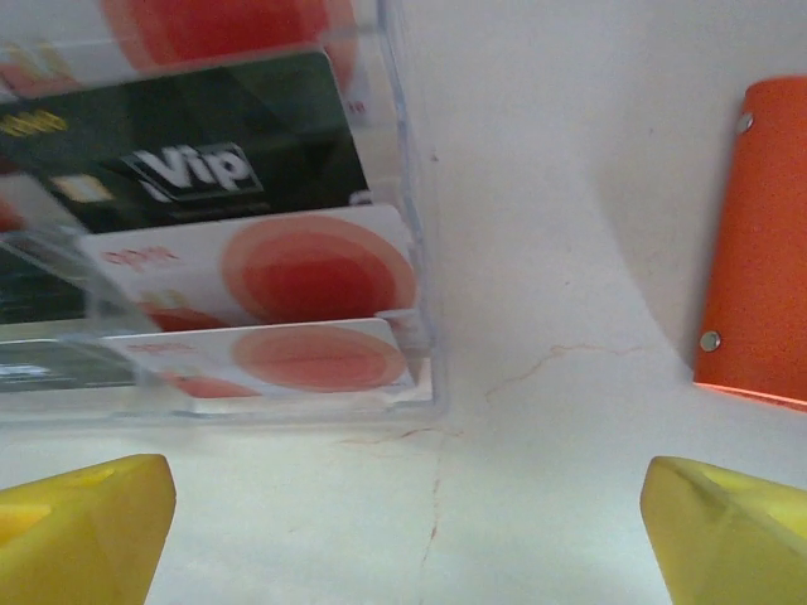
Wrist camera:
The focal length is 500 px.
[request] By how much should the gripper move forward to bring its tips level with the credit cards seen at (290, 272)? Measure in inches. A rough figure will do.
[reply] 2 inches
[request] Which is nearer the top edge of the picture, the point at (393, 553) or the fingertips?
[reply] the fingertips
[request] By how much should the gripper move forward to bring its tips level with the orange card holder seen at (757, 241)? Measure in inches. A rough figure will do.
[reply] 3 inches
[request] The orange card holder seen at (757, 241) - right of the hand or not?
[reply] yes
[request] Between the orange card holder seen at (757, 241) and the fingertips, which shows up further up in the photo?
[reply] the orange card holder seen at (757, 241)
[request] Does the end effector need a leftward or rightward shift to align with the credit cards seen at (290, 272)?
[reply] left
